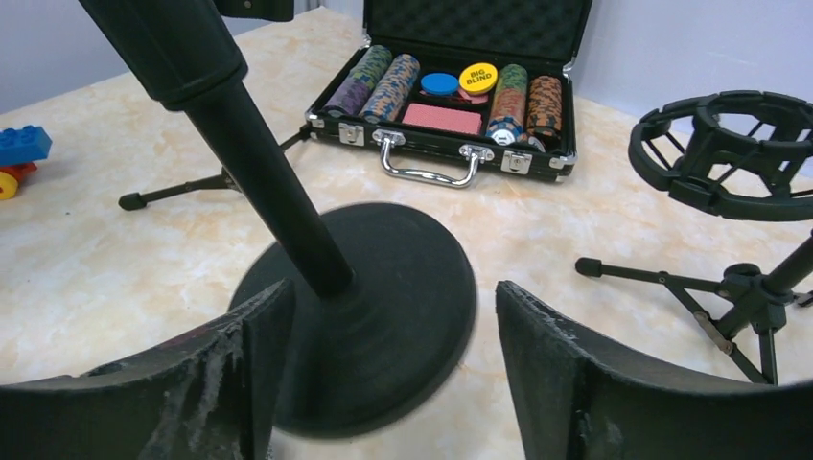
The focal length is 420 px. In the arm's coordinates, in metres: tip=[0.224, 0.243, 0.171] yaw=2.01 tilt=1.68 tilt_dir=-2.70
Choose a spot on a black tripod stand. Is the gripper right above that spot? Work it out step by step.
Black tripod stand: at (760, 294)
Where the gripper would land: (391, 451)
Error right in the picture ~ 0.240 m
Error up in the picture ~ 0.072 m
Picture right, in the arm's axes = (cos(yaw), sin(yaw)) = (cos(2.01), sin(2.01)) = (-0.425, 0.905)
Picture up, in the arm's axes = (-sin(yaw), cos(yaw)) = (-0.905, -0.425)
Move = error right * picture right + error up * picture up = 0.240 * (-0.425, 0.905) + 0.072 * (-0.905, -0.425) = (-0.167, 0.187) m
New position = tip + move = (0.224, 0.243) + (-0.167, 0.187) = (0.057, 0.430) m
Length of the move = sqrt((-0.167)**2 + 0.187**2) = 0.251 m
Lined up (within 0.02 m)? 0.251 >= 0.02, so no
